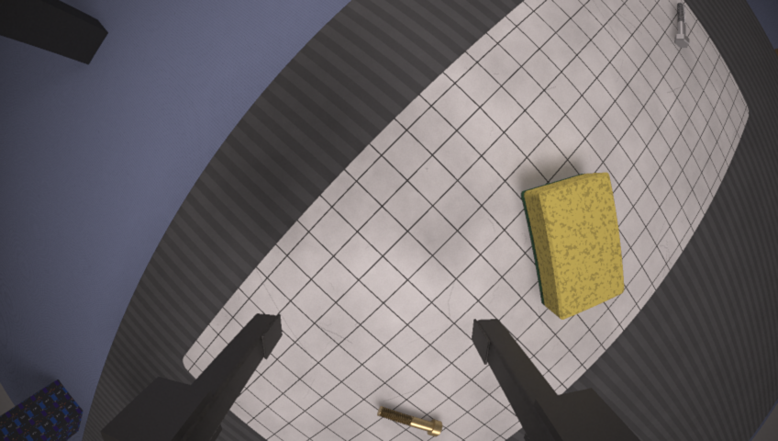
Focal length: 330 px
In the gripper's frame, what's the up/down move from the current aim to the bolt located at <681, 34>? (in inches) 9.5 inches up
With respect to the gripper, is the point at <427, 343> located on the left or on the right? right
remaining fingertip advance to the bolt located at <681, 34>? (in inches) about 2.3 inches
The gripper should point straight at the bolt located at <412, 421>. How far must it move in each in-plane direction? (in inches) 1.1 inches to the right and 4.7 inches down
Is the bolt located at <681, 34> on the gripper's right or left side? right
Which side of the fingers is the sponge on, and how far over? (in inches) 5.3 inches to the right
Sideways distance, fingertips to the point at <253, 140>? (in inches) 3.8 inches to the left
